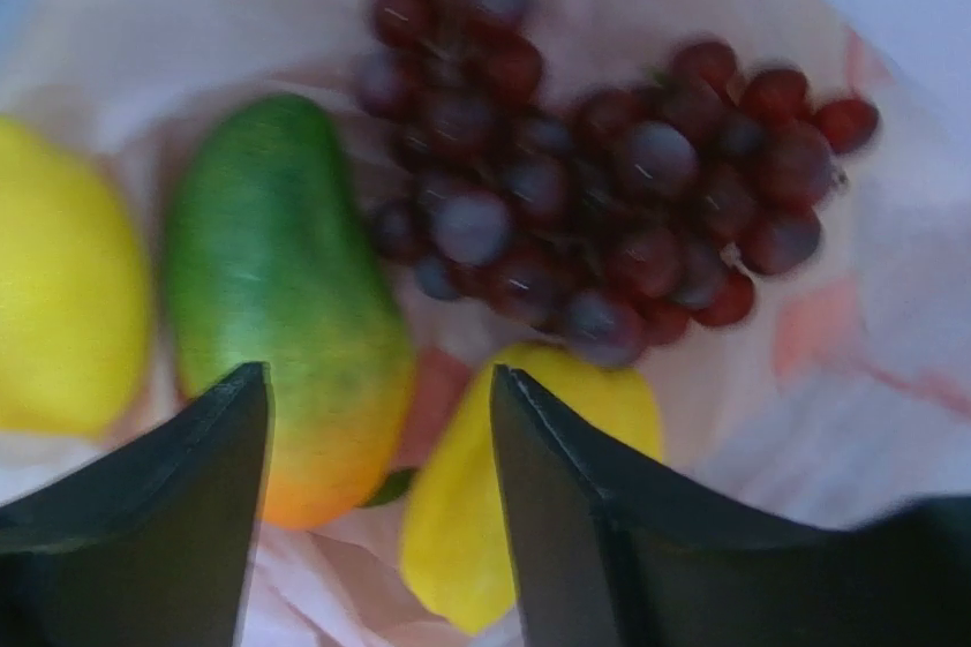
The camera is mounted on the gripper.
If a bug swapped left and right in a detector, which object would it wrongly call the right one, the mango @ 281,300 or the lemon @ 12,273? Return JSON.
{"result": "the lemon"}

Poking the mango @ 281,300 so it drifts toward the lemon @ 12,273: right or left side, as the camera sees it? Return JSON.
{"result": "right"}

